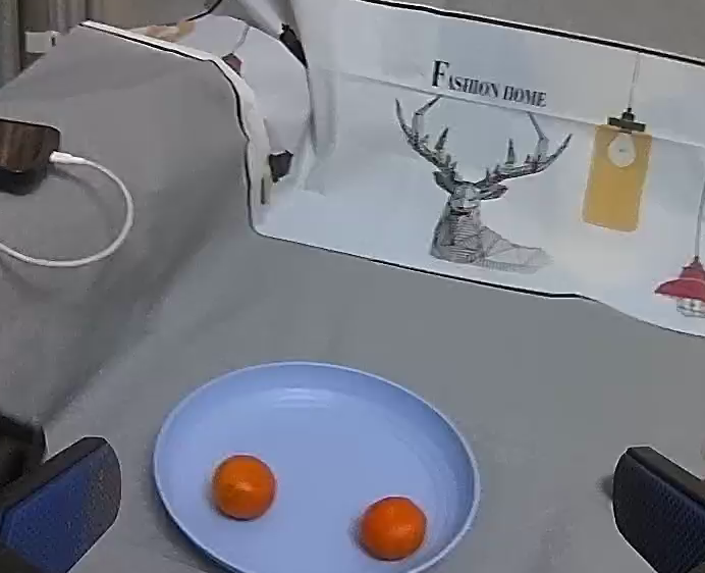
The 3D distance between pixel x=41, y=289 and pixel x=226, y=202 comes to 27.2 cm.
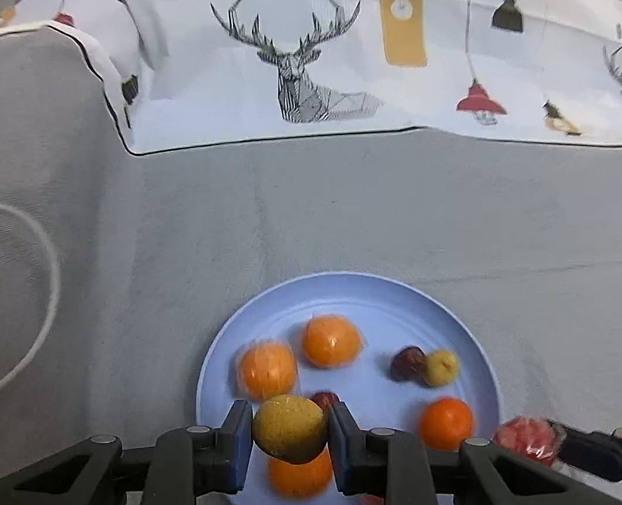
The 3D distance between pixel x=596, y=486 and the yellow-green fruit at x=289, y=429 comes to 27.3 cm.
